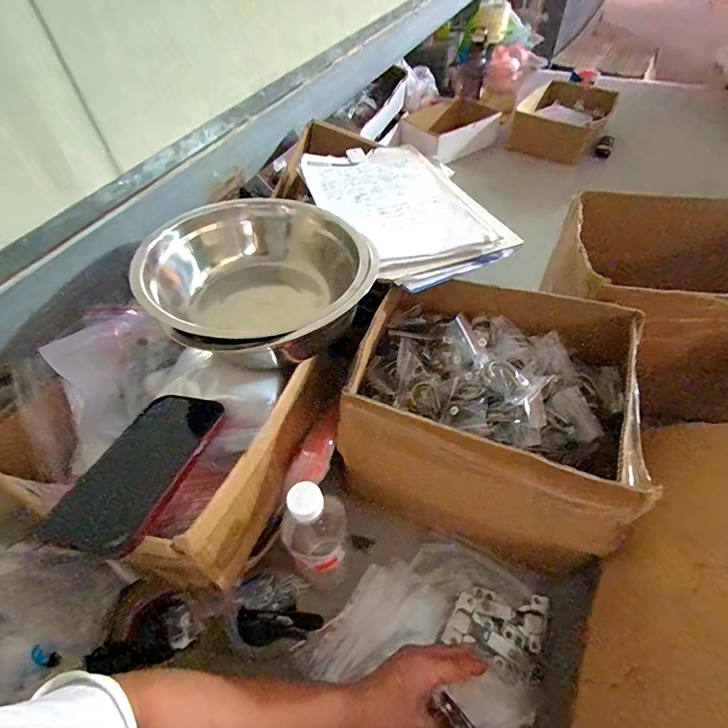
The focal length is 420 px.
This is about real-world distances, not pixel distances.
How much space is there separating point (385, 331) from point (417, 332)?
4.1 cm

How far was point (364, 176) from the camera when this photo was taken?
2.219ft

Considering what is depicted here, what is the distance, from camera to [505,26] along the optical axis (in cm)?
151.2

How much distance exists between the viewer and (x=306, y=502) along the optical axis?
0.375 meters

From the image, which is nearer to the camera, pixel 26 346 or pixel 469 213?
pixel 26 346

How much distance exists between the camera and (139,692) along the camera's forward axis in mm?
346

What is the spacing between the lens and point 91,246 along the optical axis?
48.7 centimetres

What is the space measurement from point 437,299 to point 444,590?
36.5 cm

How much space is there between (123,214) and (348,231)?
28.0cm

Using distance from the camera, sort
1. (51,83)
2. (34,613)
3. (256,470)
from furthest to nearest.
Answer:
1. (34,613)
2. (256,470)
3. (51,83)

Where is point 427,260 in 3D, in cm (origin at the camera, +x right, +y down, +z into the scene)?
(8.2, -13.4, 53.9)

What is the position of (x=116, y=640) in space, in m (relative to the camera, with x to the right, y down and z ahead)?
(-0.275, 0.307, 0.465)

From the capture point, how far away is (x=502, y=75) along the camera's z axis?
1260mm

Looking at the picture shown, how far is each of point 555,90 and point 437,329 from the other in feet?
3.764

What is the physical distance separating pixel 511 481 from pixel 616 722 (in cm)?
20.5

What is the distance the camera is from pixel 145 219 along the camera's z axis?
53.9cm

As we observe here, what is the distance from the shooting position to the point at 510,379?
472 mm

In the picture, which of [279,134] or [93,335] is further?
[279,134]

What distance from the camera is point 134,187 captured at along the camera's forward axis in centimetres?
51.2

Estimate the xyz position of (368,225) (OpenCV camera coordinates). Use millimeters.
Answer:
(6, -195, 588)

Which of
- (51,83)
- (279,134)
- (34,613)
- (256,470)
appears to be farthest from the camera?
(279,134)

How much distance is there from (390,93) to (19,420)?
1112 millimetres
